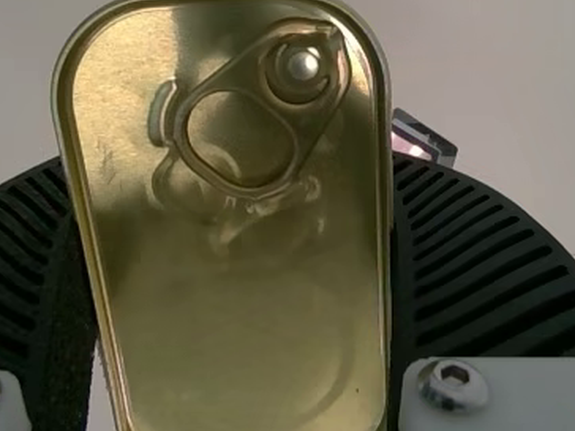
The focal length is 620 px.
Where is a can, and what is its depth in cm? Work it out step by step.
Location: (223, 112)
Edges: (84, 247), (389, 227)
Apparent span = √((389 - 84)² + (247 - 227)²) = 306 px
Physical span ≈ 5.0 cm
Depth = focal length · physical span / apparent span = 620 · 5.0 / 306 = 10.1 cm
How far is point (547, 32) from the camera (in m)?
0.46
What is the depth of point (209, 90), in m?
0.10
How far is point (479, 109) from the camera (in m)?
0.41
